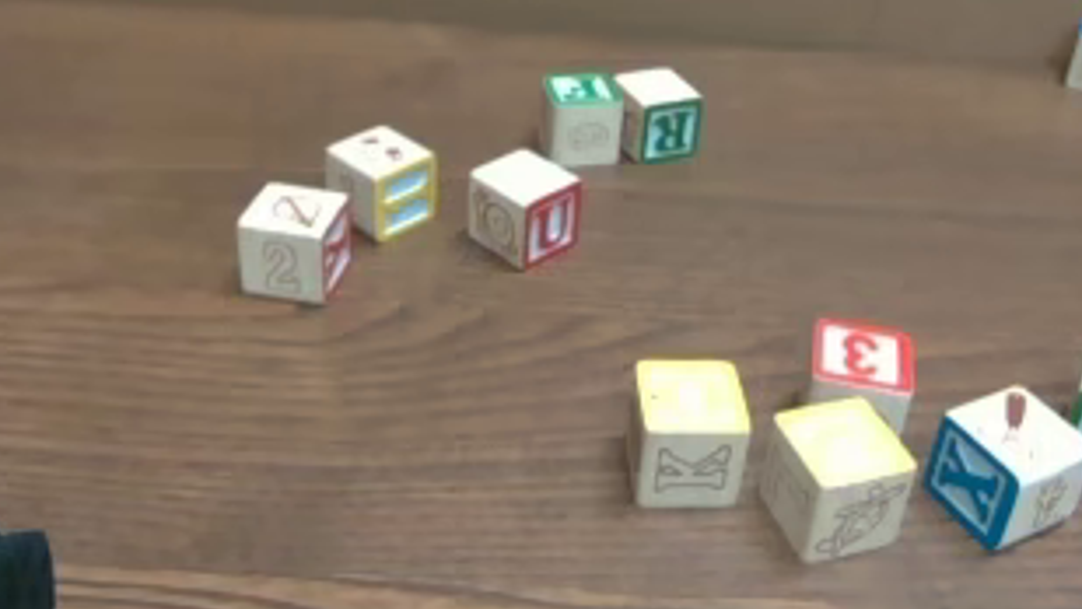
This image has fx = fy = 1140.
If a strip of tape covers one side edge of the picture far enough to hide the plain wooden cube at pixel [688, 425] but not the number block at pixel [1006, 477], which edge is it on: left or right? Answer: Left.
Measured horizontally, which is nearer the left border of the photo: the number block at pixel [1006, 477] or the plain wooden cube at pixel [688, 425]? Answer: The plain wooden cube.
